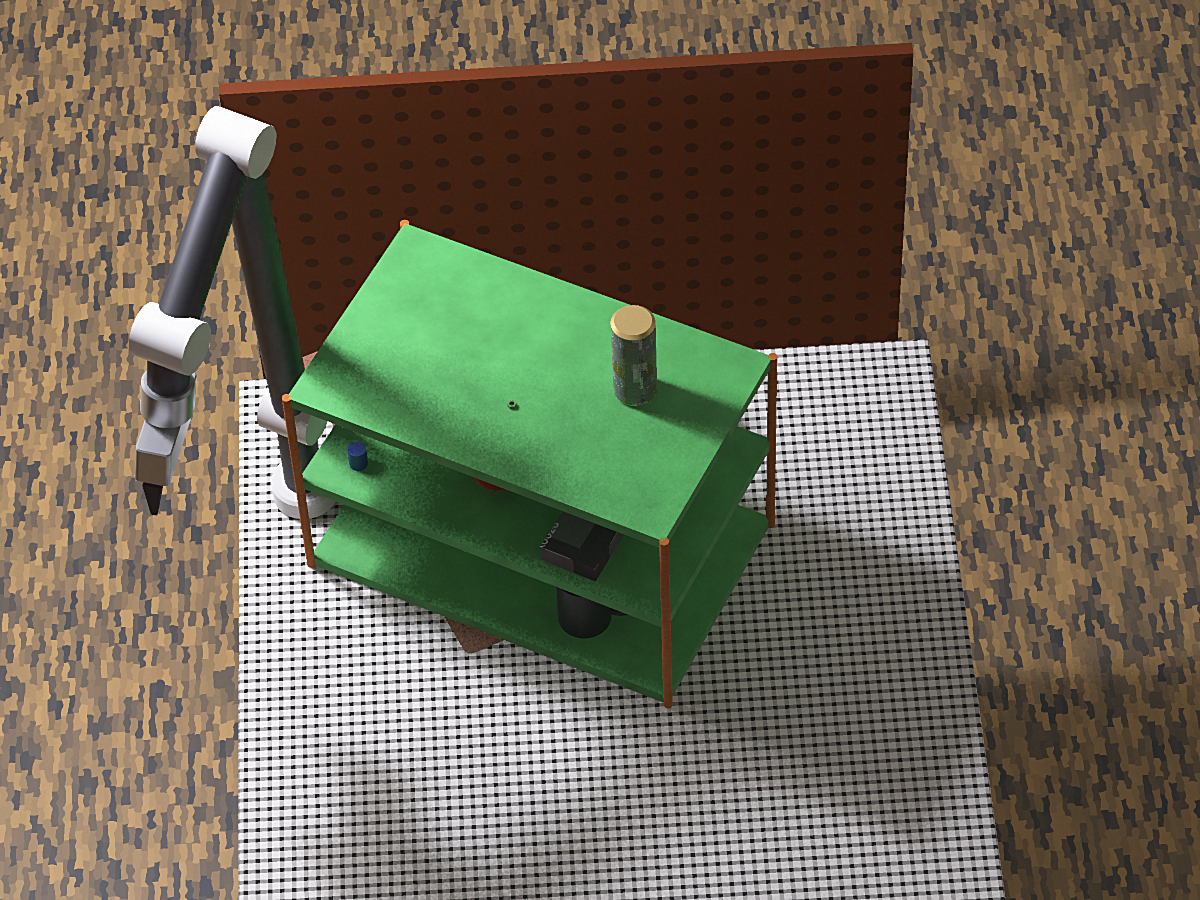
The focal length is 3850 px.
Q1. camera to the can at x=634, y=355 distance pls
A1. As far as I can tell, the can at x=634, y=355 is 4.54 meters from the camera.

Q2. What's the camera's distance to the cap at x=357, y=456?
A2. The picture puts the cap at x=357, y=456 at a depth of 4.76 meters.

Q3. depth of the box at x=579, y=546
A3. The depth of the box at x=579, y=546 is 4.67 meters.

